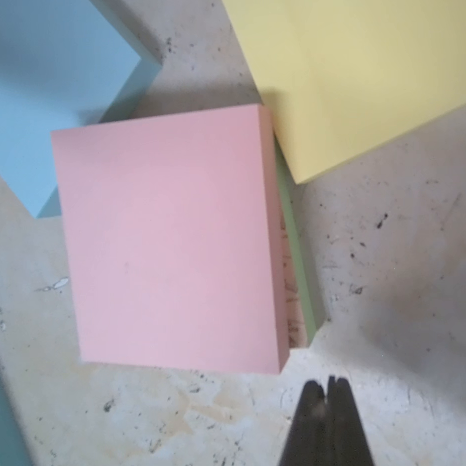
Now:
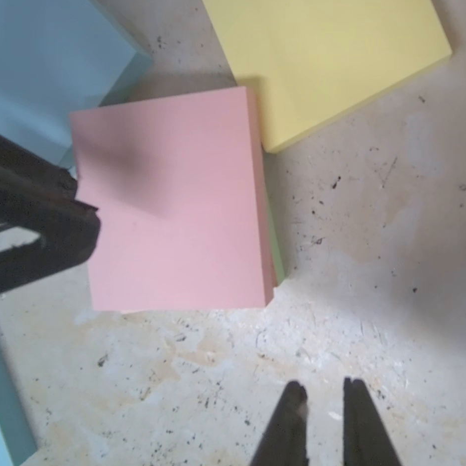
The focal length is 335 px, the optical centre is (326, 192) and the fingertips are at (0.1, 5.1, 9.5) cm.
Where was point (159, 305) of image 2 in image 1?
[154, 361]
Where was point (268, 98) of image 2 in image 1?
[290, 119]
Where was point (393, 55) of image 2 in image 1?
[464, 65]
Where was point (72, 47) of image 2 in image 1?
[68, 51]
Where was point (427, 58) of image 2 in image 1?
out of view
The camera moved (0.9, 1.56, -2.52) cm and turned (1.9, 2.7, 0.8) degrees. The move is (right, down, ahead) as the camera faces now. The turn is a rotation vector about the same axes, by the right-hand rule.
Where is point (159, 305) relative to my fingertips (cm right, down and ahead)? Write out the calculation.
Match in image 1: (154, 361)
Lens distortion: small
With the camera's turn undone = (154, 361) rotated by (-1.9, -2.7, -0.8) degrees = (133, 382)
Disparity in y = 382 - 305 = 77 px
Pixels from centre = 382 - 192 = 190 px
Depth = (focal length * move down - pixels from centre * move ahead) / disparity = (335 * 1.56 - 190 * (-2.52)) / 77 = (522.6 - (-478.8)) / 77 = 1001.4 / 77 = 13.0 cm
Right of the camera ~ -6.5 cm
Down from the camera ~ 4.1 cm
Offset = (right, down, depth) - fingertips = (-6.5, 4.1, 13.0) - (0.1, 5.1, 9.5) = (-6.6, -1.0, 3.5) cm
Between the fingers? no
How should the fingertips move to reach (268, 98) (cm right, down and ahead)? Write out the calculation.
Match in image 1: (290, 119)
Lens distortion: small, but non-square pixels can throw off triangulation
Depth ~ 12.8 cm
Right of the camera ~ -2.2 cm
Down from the camera ~ -3.3 cm
Offset = (right, down, depth) - fingertips = (-2.2, -3.3, 12.8) - (0.1, 5.1, 9.5) = (-2.3, -8.4, 3.3) cm
Between the fingers? no
